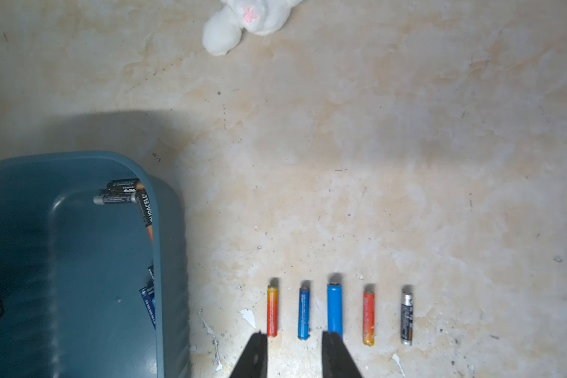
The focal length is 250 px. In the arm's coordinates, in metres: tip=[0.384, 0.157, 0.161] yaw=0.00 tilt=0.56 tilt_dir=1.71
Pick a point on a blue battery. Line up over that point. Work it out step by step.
Blue battery: at (304, 295)
Spot straight below the gripper: (297, 276)
Error right in the picture ≈ 0.006 m
Error up in the picture ≈ -0.015 m
Picture right, in the arm's axes = (cos(yaw), sin(yaw)) = (cos(0.00), sin(0.00)) = (1.000, 0.000)
Picture up, in the arm's axes = (-sin(yaw), cos(yaw)) = (0.000, 1.000)
Move = error right · picture right + error up · picture up = 0.006 · (1.000, 0.000) + (-0.015) · (0.000, 1.000) = (0.006, -0.015) m
New position = tip + move = (0.384, 0.157) + (0.006, -0.015) = (0.390, 0.142) m
Length of the move = √(0.006² + (-0.015)²) = 0.016 m
Lined up before the move (within 0.02 m)? 0.016 < 0.02, so yes
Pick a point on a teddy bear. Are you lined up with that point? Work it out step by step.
Teddy bear: at (257, 4)
Spot straight below the gripper: (297, 276)
Error right in the picture ≈ -0.035 m
Error up in the picture ≈ 0.228 m
Picture right, in the arm's axes = (cos(yaw), sin(yaw)) = (cos(0.00), sin(0.00)) = (1.000, 0.000)
Picture up, in the arm's axes = (-sin(yaw), cos(yaw)) = (0.000, 1.000)
Move = error right · picture right + error up · picture up = -0.035 · (1.000, 0.000) + 0.228 · (0.000, 1.000) = (-0.035, 0.228) m
New position = tip + move = (0.384, 0.157) + (-0.035, 0.228) = (0.349, 0.385) m
Length of the move = √((-0.035)² + 0.228²) = 0.231 m
Lined up (within 0.02 m)? 0.231 ≥ 0.02, so no
